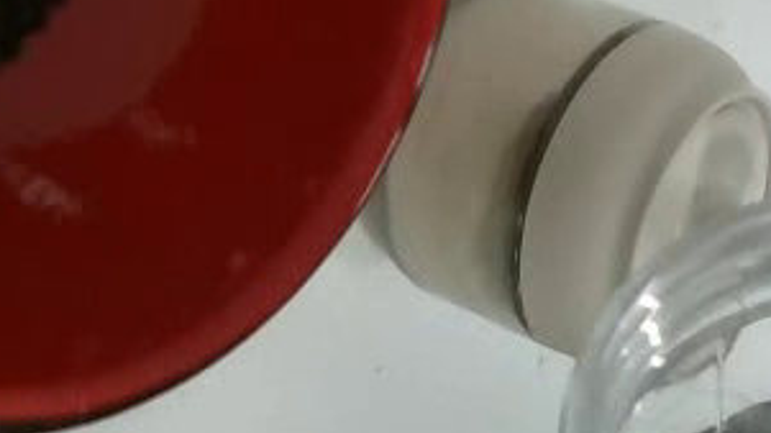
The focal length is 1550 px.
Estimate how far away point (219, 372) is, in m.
0.365
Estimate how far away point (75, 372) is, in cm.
24.6
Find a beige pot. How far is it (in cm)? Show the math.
Position in the image: (577, 160)
Opposite edges: (515, 333), (646, 18)
Size in the image = √((646 − 515)² + (333 − 18)²) = 341 px
Real size ≈ 7.8 cm
Depth = focal length × real size ÷ size in the image = 1550 × 7.8 ÷ 341 = 35.5 cm
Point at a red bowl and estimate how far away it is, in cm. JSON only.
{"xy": [139, 170], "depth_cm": 27.8}
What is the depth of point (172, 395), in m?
0.355
